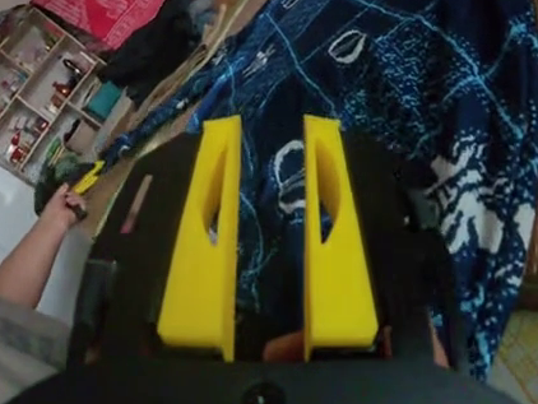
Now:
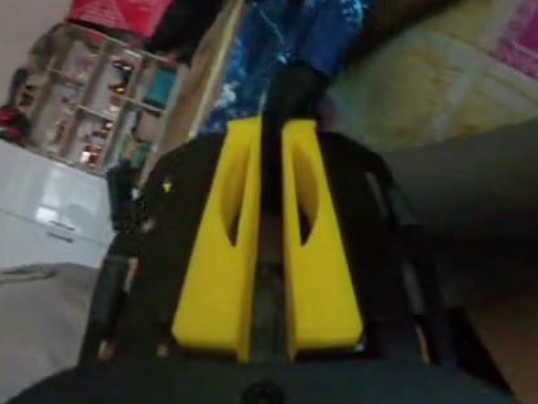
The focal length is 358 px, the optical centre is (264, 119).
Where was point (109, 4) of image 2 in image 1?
[77, 0]
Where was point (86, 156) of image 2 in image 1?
[11, 150]
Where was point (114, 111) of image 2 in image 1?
[51, 111]
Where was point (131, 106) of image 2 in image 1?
[71, 111]
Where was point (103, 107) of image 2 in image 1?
[42, 105]
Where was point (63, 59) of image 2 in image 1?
[15, 42]
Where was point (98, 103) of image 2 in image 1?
[38, 99]
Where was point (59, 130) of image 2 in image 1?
out of view
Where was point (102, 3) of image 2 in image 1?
out of view
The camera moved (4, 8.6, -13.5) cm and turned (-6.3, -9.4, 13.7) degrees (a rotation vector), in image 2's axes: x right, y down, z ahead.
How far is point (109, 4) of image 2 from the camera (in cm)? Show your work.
In image 1: (77, 0)
Lens distortion: too large to triangulate
Estimated depth ~ 353.9 cm
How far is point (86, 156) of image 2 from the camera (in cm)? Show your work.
In image 1: (11, 150)
Lens distortion: too large to triangulate
Estimated depth ~ 361.3 cm
